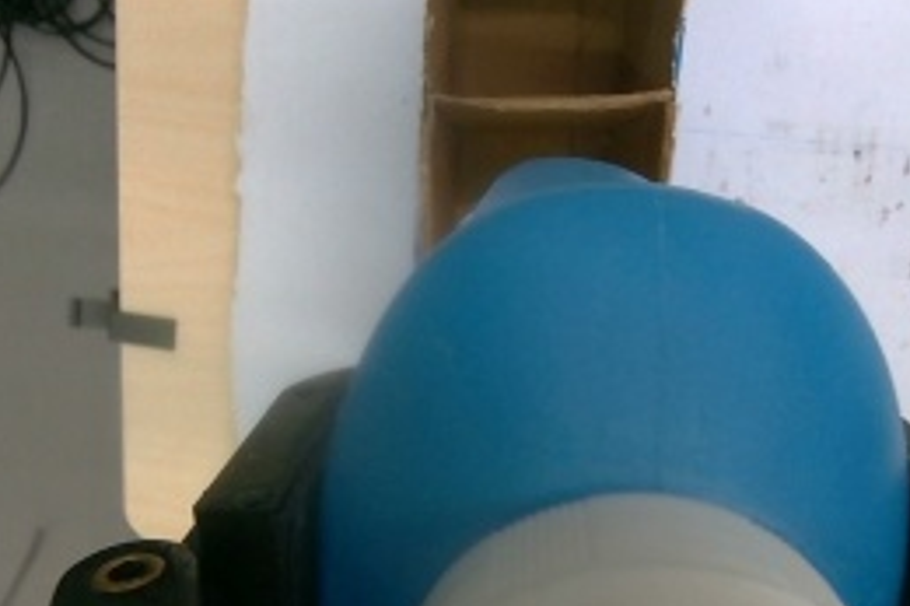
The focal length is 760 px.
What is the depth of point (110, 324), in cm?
50.7
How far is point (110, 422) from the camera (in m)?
1.208
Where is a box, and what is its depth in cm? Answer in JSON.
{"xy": [551, 29], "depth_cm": 44.2}
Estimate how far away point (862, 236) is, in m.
0.466
